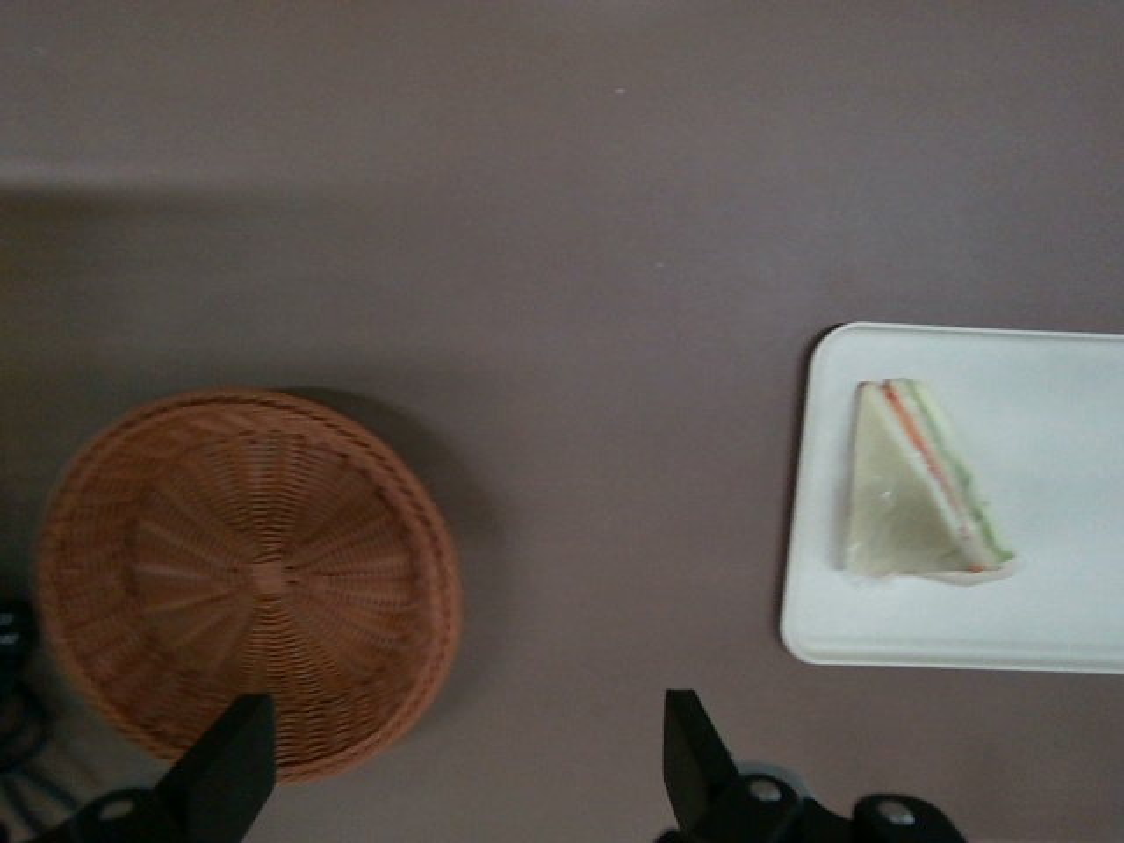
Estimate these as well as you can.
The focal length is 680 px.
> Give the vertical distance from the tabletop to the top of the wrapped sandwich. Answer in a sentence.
Measured up from the tabletop, the highest point of the wrapped sandwich is at 0.107 m.
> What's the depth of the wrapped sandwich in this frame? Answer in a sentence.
The wrapped sandwich has a depth from the camera of 0.458 m.
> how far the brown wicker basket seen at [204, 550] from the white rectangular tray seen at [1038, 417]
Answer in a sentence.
The brown wicker basket seen at [204, 550] and the white rectangular tray seen at [1038, 417] sit about 0.631 m from each other.
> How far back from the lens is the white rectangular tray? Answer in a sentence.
The scene depth at the white rectangular tray is 0.506 m.
